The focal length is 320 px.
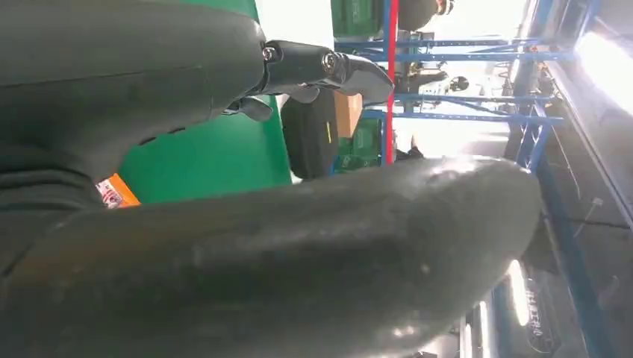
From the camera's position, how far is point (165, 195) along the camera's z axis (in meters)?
0.503
